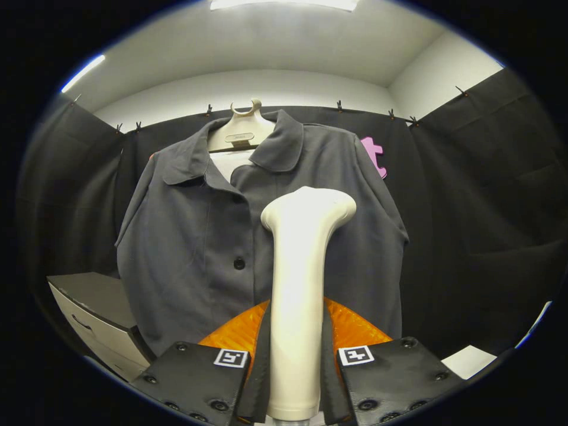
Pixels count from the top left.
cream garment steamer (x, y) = <299, 278>
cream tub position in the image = cream tub not found
